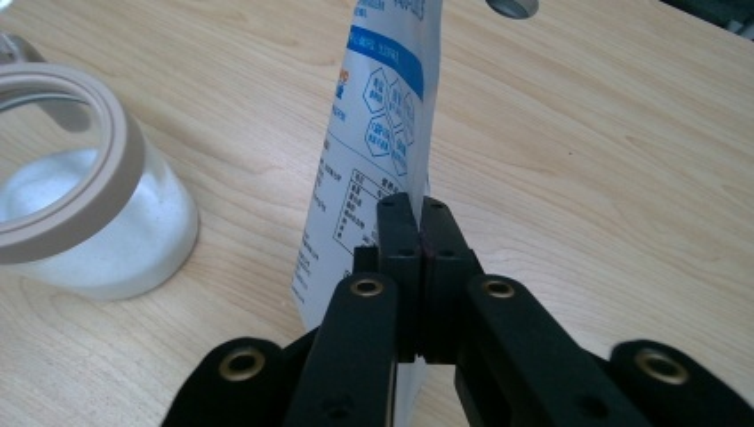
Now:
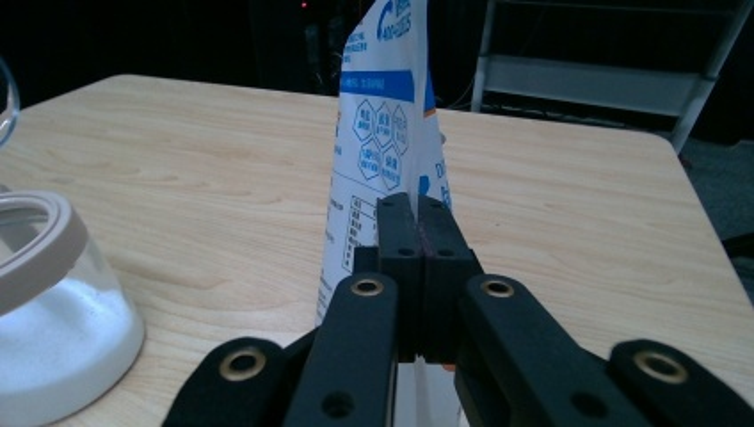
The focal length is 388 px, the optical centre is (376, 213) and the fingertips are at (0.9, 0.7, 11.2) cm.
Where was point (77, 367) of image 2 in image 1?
[147, 263]
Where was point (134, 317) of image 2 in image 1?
[190, 208]
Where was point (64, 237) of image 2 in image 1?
[121, 171]
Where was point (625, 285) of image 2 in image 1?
[672, 255]
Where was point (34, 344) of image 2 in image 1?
[108, 239]
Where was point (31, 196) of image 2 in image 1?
[74, 82]
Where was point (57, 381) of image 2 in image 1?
[132, 273]
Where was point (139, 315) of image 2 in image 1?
[192, 200]
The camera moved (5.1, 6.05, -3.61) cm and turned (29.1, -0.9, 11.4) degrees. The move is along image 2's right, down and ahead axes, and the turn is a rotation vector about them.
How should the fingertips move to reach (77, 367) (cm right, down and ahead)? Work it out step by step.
Same point in image 1: (147, 263)
Lens distortion: small
Without the rotation = (147, 263) rotated by (-29.1, 0.9, -11.4) degrees = (135, 559)
Shift in y = 559 − 367 = 192 px
Pixels from centre = 559 − 213 = 346 px
Depth = (focal length × move down − pixels from centre × move ahead) / shift = (388 × 6.05 − 346 × (-3.61)) / 192 = (2347.4 − (-1249.06)) / 192 = 3596.46 / 192 = 18.7 cm
Right of the camera ≈ -14.5 cm
Down from the camera ≈ 7.6 cm
Offset = (right, down, depth) − fingertips = (-14.5, 7.6, 18.7) − (0.9, 0.7, 11.2) = (-15.4, 6.9, 7.5) cm
Would closing now pinch that exact spot? no
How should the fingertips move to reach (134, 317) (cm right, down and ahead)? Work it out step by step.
Same point in image 1: (190, 208)
Lens distortion: small
Without the rotation = (190, 208) rotated by (-29.1, 0.9, -11.4) degrees = (193, 466)
Shift in y = 466 − 317 = 149 px
Pixels from centre = 466 − 213 = 253 px
Depth = (focal length × move down − pixels from centre × move ahead) / shift = (388 × 6.05 − 253 × (-3.61)) / 149 = (2347.4 − (-913.33)) / 149 = 3260.73 / 149 = 21.9 cm
Right of the camera ≈ -13.8 cm
Down from the camera ≈ 6.0 cm
Offset = (right, down, depth) − fingertips = (-13.8, 6.0, 21.9) − (0.9, 0.7, 11.2) = (-14.7, 5.3, 10.7) cm
Would closing now pinch that exact spot? no
